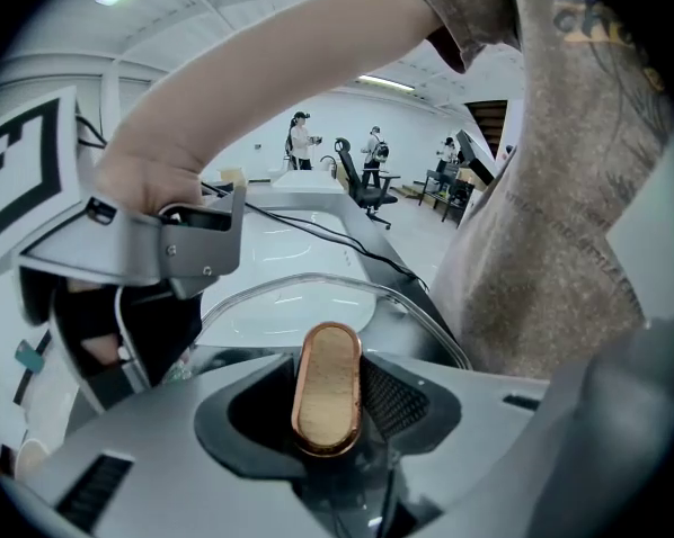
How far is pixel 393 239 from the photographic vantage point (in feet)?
7.016

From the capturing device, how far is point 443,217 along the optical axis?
2.916 metres

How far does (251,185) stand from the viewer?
403.7 centimetres

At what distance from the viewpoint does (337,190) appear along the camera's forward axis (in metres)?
1.643

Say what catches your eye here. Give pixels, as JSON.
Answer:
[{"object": "glass pot lid", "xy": [289, 301]}]

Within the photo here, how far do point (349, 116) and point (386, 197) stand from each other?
11.251ft

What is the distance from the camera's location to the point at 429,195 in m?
3.223

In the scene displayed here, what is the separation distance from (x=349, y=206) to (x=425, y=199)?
4043 millimetres

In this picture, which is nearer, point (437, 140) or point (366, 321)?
point (366, 321)

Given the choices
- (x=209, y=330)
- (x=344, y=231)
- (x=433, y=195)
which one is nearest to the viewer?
(x=209, y=330)

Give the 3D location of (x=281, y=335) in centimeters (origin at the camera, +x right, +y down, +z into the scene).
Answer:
(-5.8, 7.1, 16.6)

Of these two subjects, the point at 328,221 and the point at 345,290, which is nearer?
the point at 345,290

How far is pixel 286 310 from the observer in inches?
7.61

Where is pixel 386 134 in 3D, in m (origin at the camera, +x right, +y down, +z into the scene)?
(1.299, -3.471, 3.669)

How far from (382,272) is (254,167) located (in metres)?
5.286

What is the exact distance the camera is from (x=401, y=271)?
0.946 ft

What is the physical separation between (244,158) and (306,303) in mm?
5406

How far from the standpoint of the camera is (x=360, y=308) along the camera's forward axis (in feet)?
0.686
